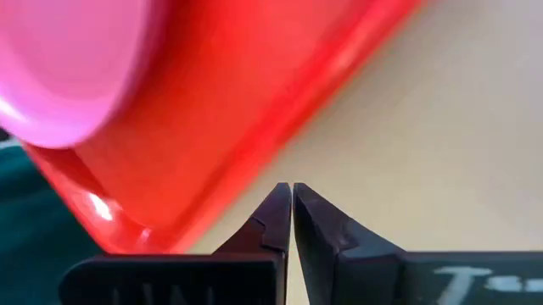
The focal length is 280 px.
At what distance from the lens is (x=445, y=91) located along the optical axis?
0.111 m

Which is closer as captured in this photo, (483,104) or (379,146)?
(483,104)

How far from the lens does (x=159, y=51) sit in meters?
0.155

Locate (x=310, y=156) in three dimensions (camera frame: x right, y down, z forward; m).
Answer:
(0.021, 0.002, 0.146)

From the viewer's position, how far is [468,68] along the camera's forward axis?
0.105m

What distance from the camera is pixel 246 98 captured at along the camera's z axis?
0.479 ft

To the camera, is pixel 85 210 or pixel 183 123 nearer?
pixel 183 123

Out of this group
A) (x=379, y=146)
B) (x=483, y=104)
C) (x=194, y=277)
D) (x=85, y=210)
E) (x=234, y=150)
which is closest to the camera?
(x=194, y=277)

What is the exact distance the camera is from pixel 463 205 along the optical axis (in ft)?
0.395

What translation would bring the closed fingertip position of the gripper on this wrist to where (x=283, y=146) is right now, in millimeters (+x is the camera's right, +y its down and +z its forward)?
(-3, -22, 40)

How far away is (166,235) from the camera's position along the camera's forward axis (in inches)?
8.57

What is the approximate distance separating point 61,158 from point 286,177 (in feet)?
0.660

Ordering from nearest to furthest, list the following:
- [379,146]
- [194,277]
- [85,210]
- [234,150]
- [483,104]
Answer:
[194,277]
[483,104]
[379,146]
[234,150]
[85,210]

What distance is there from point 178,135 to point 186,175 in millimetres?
34

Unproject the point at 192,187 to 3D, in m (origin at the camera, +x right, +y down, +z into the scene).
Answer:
(-0.054, 0.024, 0.193)

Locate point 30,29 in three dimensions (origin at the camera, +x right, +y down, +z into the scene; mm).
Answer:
(-158, -82, 182)

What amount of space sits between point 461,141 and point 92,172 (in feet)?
0.852

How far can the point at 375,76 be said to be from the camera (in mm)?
121

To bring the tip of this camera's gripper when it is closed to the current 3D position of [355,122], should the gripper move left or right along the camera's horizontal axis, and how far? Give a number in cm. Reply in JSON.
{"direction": "right", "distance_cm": 2.9}

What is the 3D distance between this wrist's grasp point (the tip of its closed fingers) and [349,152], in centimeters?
4.3

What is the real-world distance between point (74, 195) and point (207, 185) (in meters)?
0.128

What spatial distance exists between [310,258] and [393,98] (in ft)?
0.259

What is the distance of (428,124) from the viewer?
0.117 metres

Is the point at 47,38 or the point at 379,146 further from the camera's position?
the point at 47,38

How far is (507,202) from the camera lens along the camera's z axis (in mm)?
113

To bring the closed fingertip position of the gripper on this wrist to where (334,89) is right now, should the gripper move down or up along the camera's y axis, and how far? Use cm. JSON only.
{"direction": "up", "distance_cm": 4.8}
